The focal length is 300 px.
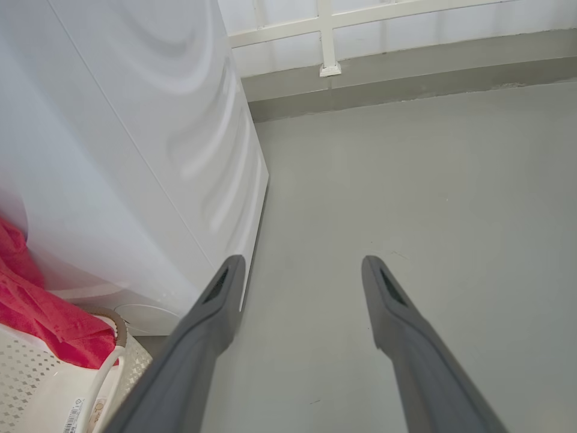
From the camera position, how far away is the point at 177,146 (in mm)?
345

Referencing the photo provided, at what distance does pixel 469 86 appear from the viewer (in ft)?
2.753

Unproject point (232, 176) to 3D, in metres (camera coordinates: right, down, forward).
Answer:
(-0.095, -0.069, 0.509)

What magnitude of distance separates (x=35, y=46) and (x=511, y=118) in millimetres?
894

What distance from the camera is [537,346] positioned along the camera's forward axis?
369 mm

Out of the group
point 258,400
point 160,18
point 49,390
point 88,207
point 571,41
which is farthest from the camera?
point 571,41

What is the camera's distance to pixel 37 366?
478mm

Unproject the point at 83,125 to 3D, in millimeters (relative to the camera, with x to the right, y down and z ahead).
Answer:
(-155, -69, 223)

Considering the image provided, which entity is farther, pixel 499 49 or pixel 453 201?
pixel 499 49

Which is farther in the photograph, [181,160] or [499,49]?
[499,49]

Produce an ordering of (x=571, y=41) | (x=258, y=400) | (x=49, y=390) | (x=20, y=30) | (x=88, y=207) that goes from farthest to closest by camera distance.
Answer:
(x=571, y=41) > (x=49, y=390) > (x=258, y=400) > (x=88, y=207) > (x=20, y=30)

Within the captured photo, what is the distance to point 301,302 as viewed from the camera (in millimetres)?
492

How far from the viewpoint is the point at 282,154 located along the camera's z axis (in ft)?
2.668

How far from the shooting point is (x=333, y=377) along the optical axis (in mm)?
400

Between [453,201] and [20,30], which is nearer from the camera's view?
[20,30]

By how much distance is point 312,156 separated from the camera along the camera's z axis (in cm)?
78.0

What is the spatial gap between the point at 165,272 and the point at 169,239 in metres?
0.043

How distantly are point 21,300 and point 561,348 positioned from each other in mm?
639

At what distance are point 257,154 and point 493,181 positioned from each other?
49.3cm

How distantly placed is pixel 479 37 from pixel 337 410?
3.852ft

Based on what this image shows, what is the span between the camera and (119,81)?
261 millimetres

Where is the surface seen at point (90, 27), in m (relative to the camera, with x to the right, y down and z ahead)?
(-0.158, -0.151, 0.232)

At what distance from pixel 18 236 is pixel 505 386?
586 mm
